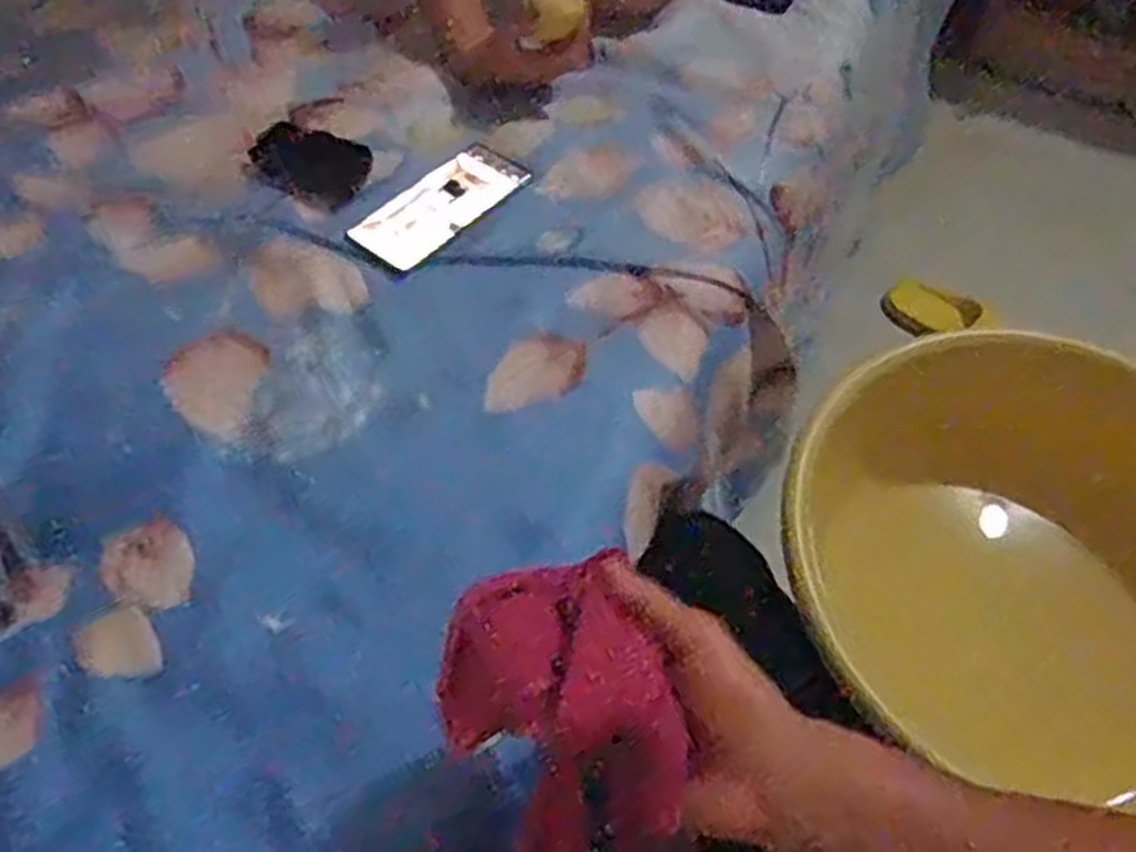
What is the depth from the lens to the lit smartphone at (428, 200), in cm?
85.2
